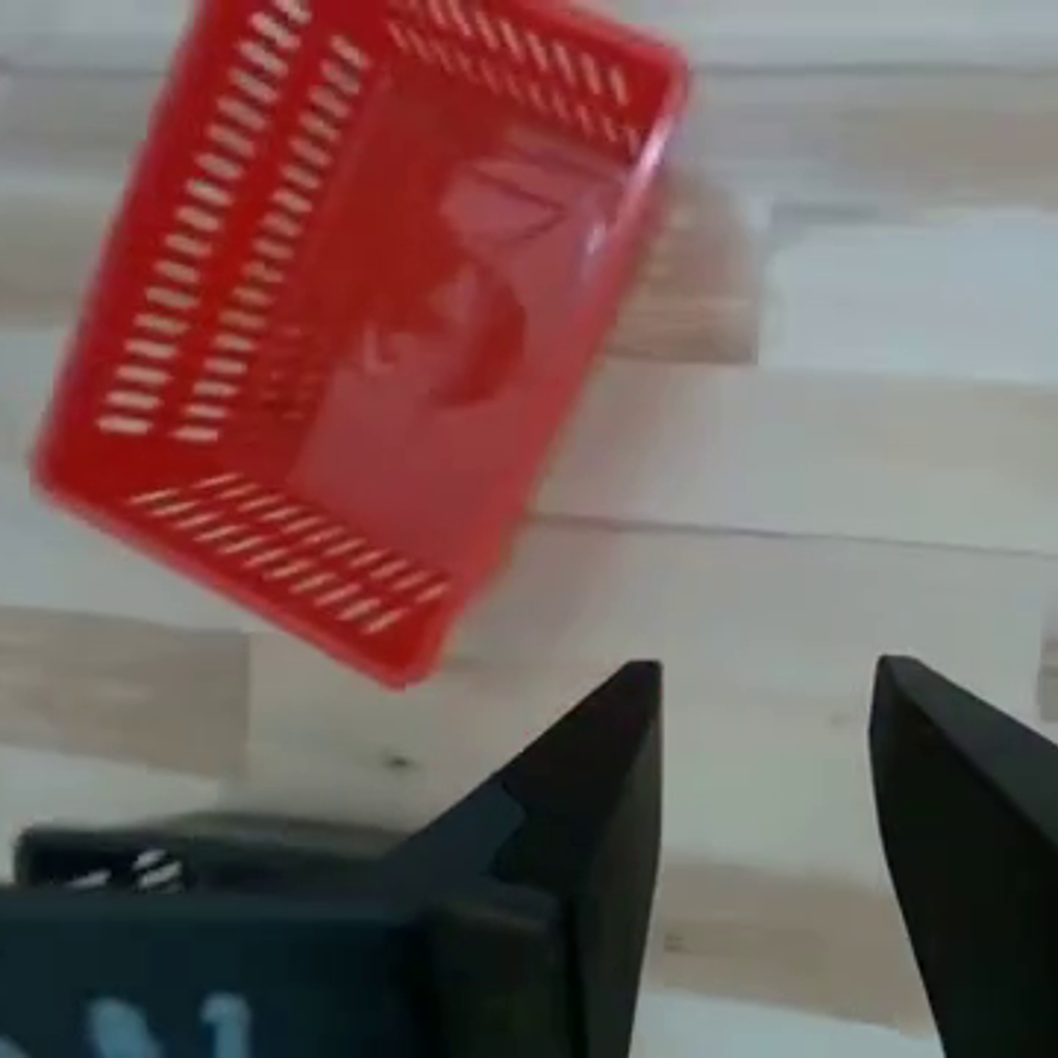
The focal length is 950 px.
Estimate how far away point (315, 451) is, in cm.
28.8
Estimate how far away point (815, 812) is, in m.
0.270
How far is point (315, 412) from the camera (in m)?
0.288
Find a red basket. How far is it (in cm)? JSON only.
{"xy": [380, 236], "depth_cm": 28.0}
